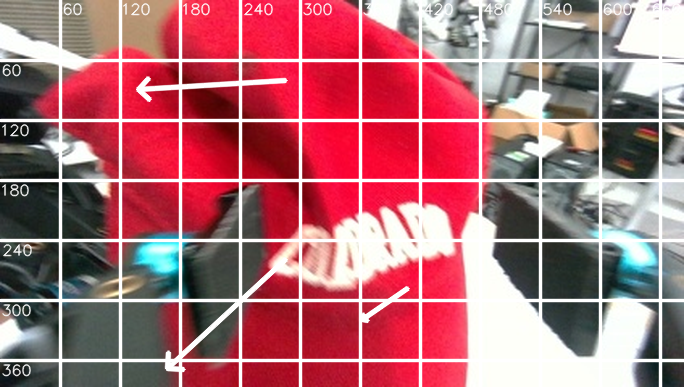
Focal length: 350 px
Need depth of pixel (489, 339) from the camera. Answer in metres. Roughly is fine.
0.3 m from the camera.
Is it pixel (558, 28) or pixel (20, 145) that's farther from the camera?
Pixel (558, 28), it's more distant.
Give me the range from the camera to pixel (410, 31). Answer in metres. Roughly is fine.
Its depth is about 2.8 m.
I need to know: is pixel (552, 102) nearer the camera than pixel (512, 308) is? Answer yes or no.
No.
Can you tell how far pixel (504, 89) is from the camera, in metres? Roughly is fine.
Approximately 3.0 m.
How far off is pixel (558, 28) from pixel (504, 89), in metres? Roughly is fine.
Roughly 0.6 m.
